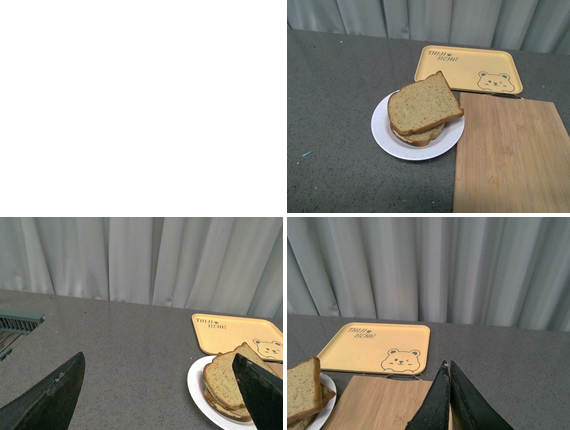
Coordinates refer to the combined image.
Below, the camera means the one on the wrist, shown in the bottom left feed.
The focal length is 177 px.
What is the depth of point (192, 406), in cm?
37.4
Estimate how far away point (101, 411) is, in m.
0.353
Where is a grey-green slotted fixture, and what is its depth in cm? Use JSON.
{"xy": [20, 321], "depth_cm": 64.5}
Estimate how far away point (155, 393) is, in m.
0.394
